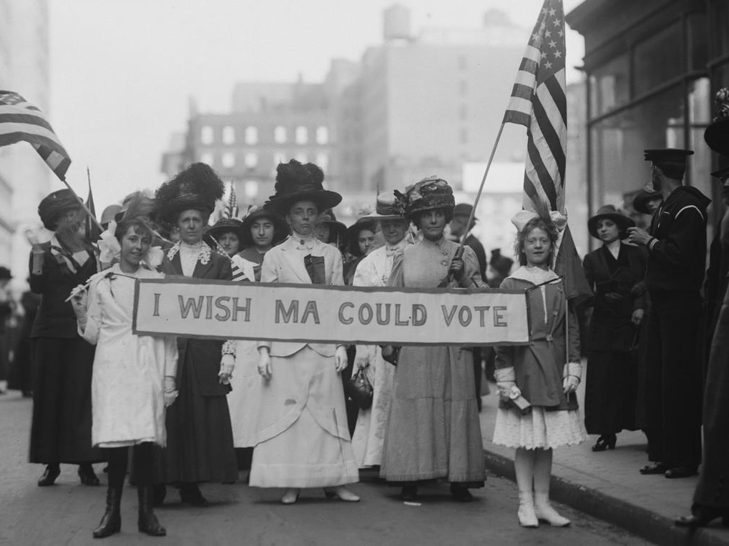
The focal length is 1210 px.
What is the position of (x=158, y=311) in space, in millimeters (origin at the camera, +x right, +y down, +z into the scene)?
(-1246, 231, 7308)

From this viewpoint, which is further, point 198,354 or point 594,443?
point 594,443

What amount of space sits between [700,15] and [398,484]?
1060cm

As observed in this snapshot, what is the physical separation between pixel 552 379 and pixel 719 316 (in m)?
1.11

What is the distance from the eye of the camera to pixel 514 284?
310 inches

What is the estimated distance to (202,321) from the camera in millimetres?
7521

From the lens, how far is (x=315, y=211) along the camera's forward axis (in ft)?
29.8

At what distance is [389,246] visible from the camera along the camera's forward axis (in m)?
10.4

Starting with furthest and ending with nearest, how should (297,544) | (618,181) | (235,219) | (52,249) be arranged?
1. (618,181)
2. (235,219)
3. (52,249)
4. (297,544)

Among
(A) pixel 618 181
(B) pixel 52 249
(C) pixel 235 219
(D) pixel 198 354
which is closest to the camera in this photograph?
(D) pixel 198 354

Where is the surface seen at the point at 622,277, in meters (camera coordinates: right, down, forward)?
(2.27, 0.04, 10.65)

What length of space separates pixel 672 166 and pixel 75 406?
4965 mm

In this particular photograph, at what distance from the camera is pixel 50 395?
947 cm

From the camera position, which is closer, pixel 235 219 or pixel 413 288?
pixel 413 288

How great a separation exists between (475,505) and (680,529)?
6.74 feet

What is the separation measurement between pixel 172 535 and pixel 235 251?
4508 millimetres

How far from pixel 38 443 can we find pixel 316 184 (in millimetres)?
2934

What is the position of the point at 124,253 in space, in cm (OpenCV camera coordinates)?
(-148, -12, 744)

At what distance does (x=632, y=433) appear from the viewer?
470 inches

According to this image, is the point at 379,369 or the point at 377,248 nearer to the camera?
the point at 379,369

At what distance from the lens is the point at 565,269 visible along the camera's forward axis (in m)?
8.00

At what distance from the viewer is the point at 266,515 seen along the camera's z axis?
7904 millimetres

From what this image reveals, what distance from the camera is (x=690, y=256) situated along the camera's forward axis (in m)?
8.70
